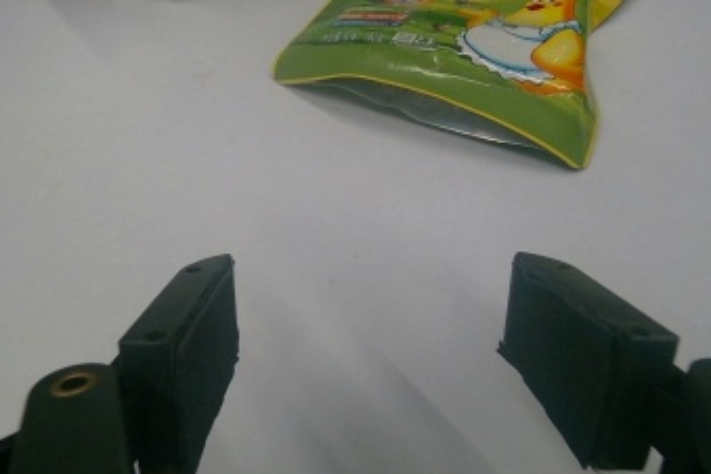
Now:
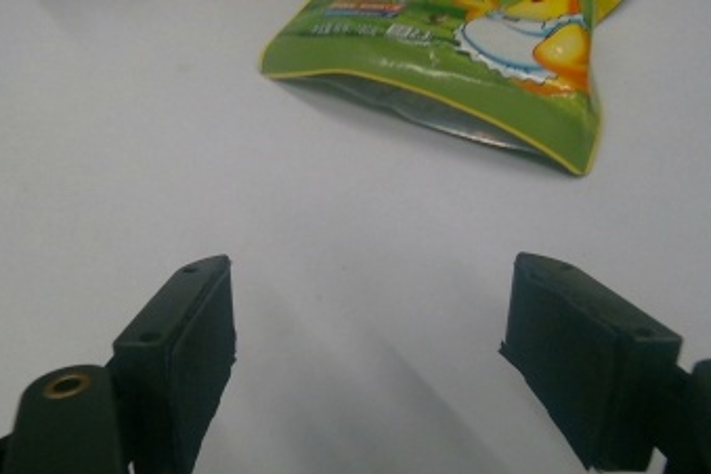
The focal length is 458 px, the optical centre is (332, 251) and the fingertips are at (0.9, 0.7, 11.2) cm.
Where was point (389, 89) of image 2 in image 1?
[395, 91]
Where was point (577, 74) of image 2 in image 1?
[574, 75]
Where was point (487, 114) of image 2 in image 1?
[488, 112]
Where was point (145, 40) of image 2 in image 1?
[165, 51]
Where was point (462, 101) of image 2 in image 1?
[464, 101]
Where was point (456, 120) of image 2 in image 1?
[459, 120]
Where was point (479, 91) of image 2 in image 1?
[480, 91]
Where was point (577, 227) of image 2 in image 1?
[576, 218]
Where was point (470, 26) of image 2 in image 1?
[471, 32]
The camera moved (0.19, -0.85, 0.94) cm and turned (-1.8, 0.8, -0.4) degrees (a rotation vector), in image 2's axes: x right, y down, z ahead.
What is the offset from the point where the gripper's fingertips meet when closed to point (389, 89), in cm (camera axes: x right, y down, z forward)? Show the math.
In image 1: (395, 91)
Lens distortion: small, but the shift is too small to rely on once the turn is undone
Depth by eye ≈ 18.1 cm
Right of the camera = (x - centre x) · depth / focal length = (389 - 332) · 18.1 / 458 = 2.3 cm
Down from the camera = (y - centre y) · depth / focal length = (89 - 251) · 18.1 / 458 = -6.4 cm
From the fingertips = (right, down, depth) - fingertips = (2.3, -6.4, 18.1) - (0.9, 0.7, 11.2) = (1.4, -7.1, 6.9) cm
Would closing now pinch that exact spot? no
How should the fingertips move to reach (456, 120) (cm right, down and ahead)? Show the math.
In image 1: (459, 120)
Lens distortion: small
Corrected for the turn = (459, 120) rotated by (1.8, -0.8, 0.4) degrees = (454, 106)
Disparity in y = 106 - 120 = -14 px
Pixels from centre = 106 - 251 = -145 px
Depth = (focal length · move down - pixels from centre · move ahead) / disparity = (458 · (-0.85) - (-145) · 0.94) / (-14) = (-389.3 - (-136.3)) / (-14) = -253 / (-14) = 18.1 cm
Right of the camera = (x - centre x) · depth / focal length = (456 - 332) · 18.1 / 458 = 4.9 cm
Down from the camera = (y - centre y) · depth / focal length = (120 - 251) · 18.1 / 458 = -5.2 cm
From the fingertips = (right, down, depth) - fingertips = (4.9, -5.2, 18.1) - (0.9, 0.7, 11.2) = (4.0, -5.9, 6.9) cm
Would closing now pinch that exact spot? no
